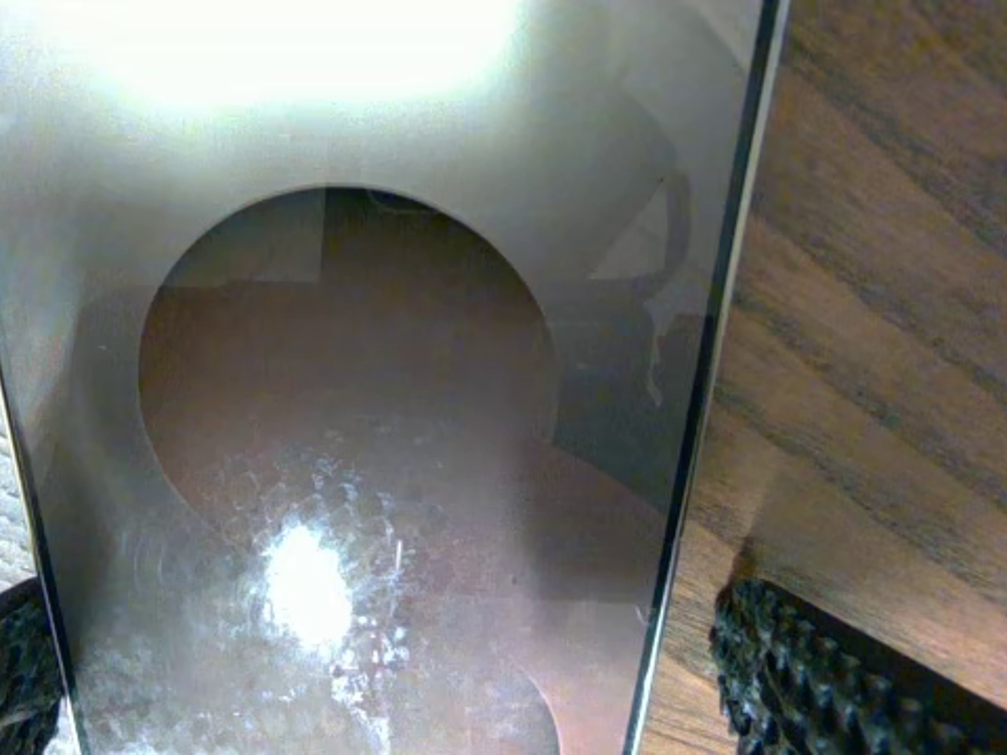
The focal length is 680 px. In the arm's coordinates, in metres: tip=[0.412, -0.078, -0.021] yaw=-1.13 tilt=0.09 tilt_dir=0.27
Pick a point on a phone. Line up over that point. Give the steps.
Phone: pixel (357, 221)
Going straight down, the gripper lands at: (395, 619)
Error right in the picture ~ -0.005 m
Error up in the picture ~ 0.055 m
Picture right, in the arm's axes = (cos(yaw), sin(yaw)) = (cos(-1.13), sin(-1.13)) = (0.427, -0.904)
Picture up, in the arm's axes = (-sin(yaw), cos(yaw)) = (0.904, 0.427)
Move = error right * picture right + error up * picture up = -0.005 * (0.427, -0.904) + 0.055 * (0.904, 0.427) = (0.048, 0.028) m
Goal = tip + move = (0.412, -0.078) + (0.048, 0.028) = (0.460, -0.050) m
Distance to move = sqrt(0.048**2 + 0.028**2) = 0.056 m
Already lined up (within 0.02 m)? 0.056 >= 0.02, so no
